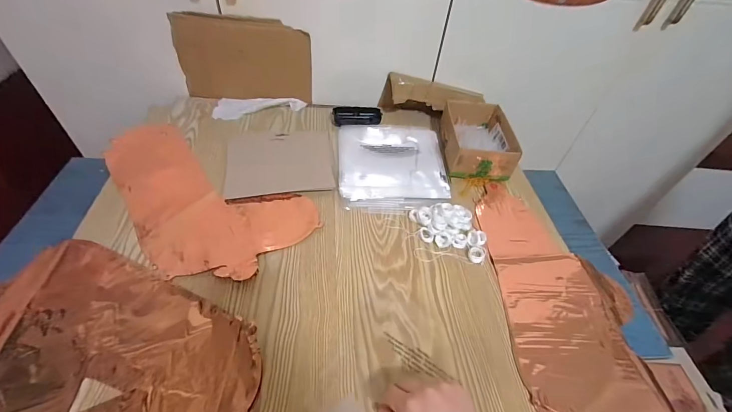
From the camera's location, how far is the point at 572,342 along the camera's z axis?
0.460m

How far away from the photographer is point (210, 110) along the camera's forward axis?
0.763m

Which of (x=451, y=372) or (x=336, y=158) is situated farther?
(x=336, y=158)

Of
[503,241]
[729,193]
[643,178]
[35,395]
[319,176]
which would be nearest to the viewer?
[35,395]

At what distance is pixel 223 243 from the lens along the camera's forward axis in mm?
518

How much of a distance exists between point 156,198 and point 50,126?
543 millimetres

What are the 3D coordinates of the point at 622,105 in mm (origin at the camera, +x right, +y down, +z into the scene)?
(932, -365, 1215)

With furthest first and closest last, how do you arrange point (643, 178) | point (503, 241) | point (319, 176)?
point (643, 178), point (319, 176), point (503, 241)

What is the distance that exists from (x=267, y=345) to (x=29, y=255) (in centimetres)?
40.7

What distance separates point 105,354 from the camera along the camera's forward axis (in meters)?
0.404

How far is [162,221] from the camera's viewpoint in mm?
545

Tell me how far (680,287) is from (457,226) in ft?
3.194

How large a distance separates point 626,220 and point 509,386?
4.097 ft

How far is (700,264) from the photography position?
961mm

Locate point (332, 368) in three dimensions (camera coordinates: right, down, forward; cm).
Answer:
(-4.2, 20.2, 41.7)

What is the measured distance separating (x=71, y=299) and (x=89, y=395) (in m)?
0.143

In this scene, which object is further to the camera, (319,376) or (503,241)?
(503,241)

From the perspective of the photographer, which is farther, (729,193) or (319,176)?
(729,193)

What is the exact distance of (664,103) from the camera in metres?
1.111

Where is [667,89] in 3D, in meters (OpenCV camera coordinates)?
(0.984, -0.380, 1.091)

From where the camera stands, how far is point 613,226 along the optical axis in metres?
1.359

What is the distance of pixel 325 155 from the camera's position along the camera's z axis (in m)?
0.679

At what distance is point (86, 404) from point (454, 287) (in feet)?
1.557
